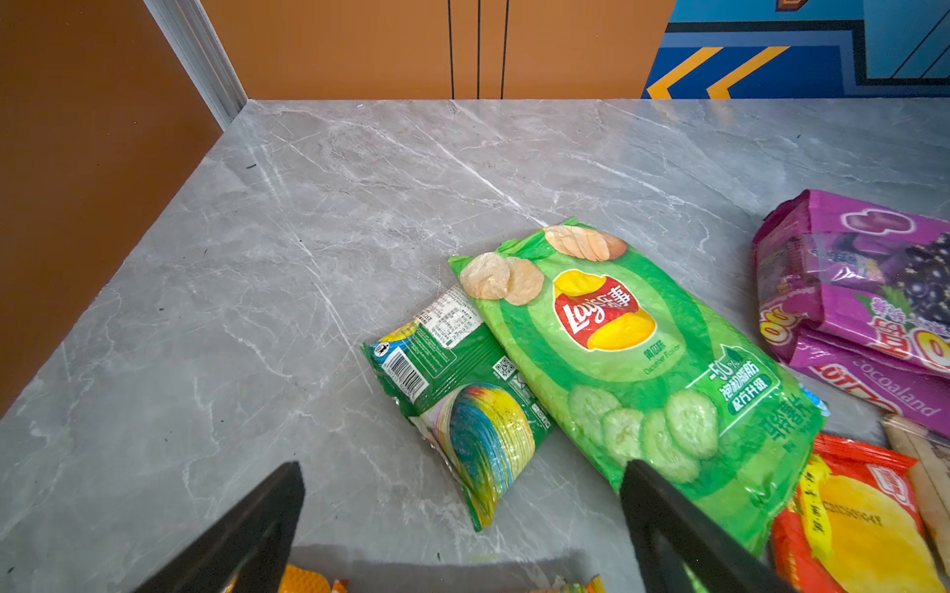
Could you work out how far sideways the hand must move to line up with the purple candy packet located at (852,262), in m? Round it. right 0.26 m
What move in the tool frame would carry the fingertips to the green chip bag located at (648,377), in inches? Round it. right 5 in, then down 2 in, then forward 4 in
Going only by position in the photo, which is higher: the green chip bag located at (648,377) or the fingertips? the green chip bag located at (648,377)
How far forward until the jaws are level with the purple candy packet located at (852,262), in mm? about 143 mm
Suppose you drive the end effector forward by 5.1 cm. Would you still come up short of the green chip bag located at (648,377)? yes
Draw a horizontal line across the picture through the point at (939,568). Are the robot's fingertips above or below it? above
